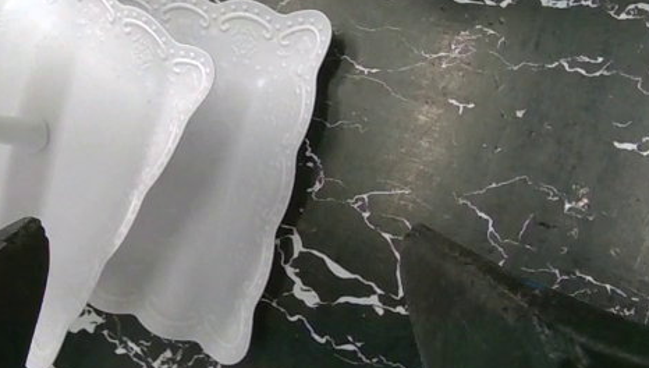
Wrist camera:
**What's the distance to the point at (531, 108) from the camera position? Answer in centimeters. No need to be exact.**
38 cm.

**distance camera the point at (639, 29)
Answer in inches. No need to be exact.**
15 in.

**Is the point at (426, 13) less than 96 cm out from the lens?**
Yes.

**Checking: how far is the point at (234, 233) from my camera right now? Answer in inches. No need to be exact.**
17 in.

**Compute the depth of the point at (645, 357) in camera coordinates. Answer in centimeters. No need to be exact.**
8 cm.

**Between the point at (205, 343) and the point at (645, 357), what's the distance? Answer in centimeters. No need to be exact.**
37 cm.

